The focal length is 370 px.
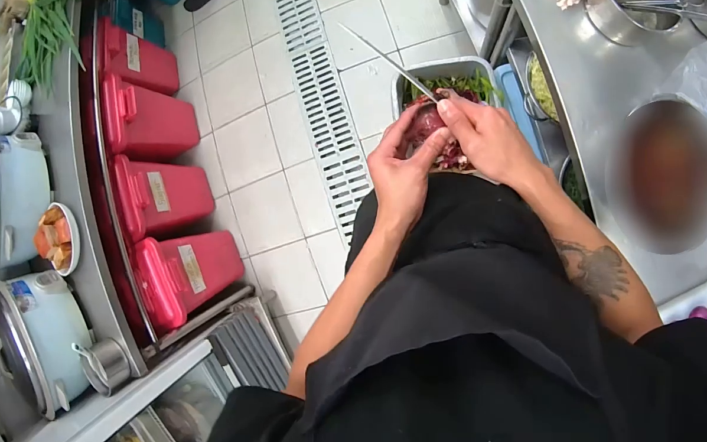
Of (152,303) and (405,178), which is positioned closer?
(405,178)

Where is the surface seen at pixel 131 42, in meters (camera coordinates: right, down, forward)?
(-1.020, -0.777, 1.263)

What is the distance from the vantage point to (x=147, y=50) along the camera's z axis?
139.9 centimetres

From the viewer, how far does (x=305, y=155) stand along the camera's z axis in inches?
58.94

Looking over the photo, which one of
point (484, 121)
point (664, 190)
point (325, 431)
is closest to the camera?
point (325, 431)

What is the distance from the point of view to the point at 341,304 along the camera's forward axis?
0.407 m

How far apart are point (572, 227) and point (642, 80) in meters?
0.376

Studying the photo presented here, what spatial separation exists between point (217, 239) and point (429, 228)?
1.250 metres

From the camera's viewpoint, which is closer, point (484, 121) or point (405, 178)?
point (484, 121)

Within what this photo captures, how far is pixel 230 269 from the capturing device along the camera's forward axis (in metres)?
1.490

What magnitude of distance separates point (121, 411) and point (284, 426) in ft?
2.679

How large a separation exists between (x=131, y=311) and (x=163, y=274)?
171mm

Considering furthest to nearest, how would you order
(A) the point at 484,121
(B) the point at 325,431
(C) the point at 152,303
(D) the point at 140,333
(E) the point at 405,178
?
(C) the point at 152,303, (D) the point at 140,333, (E) the point at 405,178, (A) the point at 484,121, (B) the point at 325,431

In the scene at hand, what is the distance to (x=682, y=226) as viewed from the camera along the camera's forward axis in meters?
0.449

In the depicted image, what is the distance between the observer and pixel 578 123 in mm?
486

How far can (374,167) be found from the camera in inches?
16.29

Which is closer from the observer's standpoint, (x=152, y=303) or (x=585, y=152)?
(x=585, y=152)

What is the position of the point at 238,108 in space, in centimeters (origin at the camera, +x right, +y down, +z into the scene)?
(-53.7, -50.6, 155.9)

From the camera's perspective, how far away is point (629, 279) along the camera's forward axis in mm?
307

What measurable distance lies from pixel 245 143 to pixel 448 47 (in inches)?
37.61

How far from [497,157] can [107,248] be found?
1.109 metres

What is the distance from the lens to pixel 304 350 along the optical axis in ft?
1.313

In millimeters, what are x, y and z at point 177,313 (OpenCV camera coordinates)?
(-601, 300, 1101)
